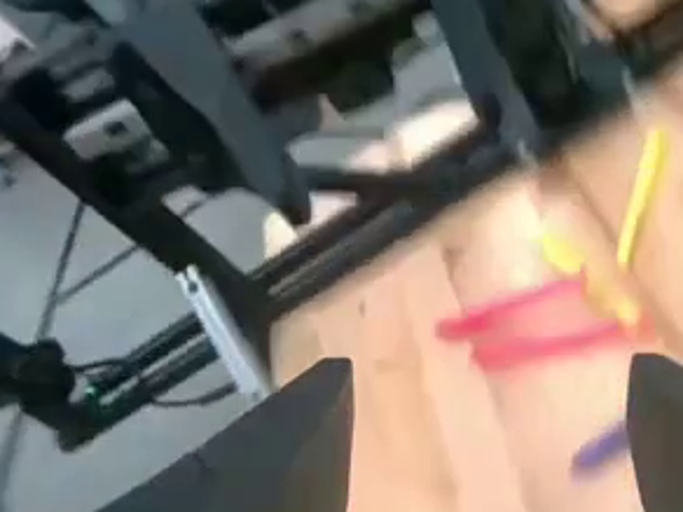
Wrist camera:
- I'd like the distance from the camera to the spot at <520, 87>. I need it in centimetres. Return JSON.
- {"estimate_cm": 69.7}
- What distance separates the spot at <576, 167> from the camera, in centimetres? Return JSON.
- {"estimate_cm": 64.6}
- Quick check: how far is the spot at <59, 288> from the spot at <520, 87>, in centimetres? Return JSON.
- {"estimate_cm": 310.3}
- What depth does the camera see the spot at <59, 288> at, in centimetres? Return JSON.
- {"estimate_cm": 345.9}
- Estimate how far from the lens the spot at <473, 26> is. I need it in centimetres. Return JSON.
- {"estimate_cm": 17.2}
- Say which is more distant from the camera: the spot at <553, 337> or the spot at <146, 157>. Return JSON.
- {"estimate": "spot at <553, 337>"}
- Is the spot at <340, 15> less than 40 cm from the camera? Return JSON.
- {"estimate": true}
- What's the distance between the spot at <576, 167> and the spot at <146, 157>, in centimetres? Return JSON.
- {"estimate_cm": 48.0}
